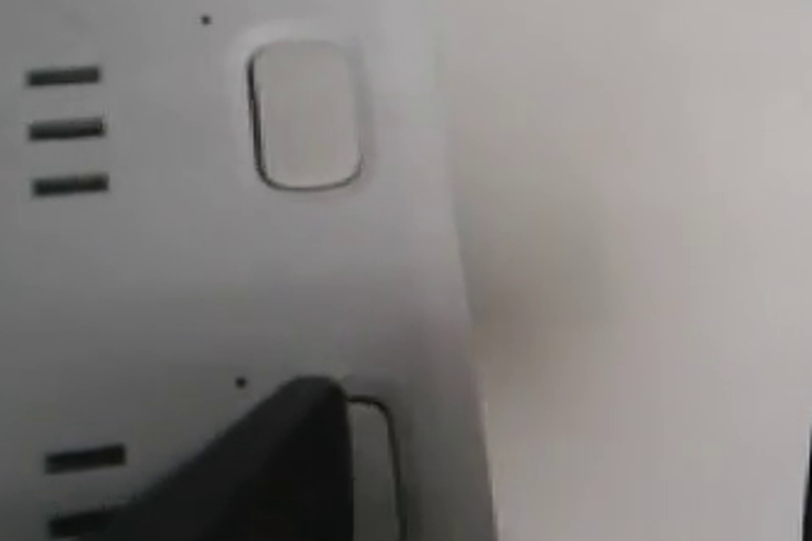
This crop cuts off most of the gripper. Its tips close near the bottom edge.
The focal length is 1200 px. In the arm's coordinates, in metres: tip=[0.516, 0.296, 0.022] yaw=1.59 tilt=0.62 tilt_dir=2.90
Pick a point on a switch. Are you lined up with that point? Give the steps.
Switch: pixel (374, 478)
Going straight down, the gripper lands at: (516, 523)
Gap right in the image ≈ -0.020 m
Gap up in the image ≈ 0.004 m
Image right, in the arm's axes = (cos(yaw), sin(yaw)) = (cos(1.59), sin(1.59)) = (-0.019, 1.000)
Image up, in the arm's axes = (-sin(yaw), cos(yaw)) = (-1.000, -0.019)
Move = gap right × image right + gap up × image up = -0.020 × (-0.019, 1.000) + 0.004 × (-1.000, -0.019) = (-0.004, -0.020) m
New position = tip + move = (0.516, 0.296) + (-0.004, -0.020) = (0.512, 0.276) m
Length of the move = √((-0.004)² + (-0.020)²) = 0.02040 m
Lined up (within 0.02 m)? 0.02040 ≥ 0.02, so no
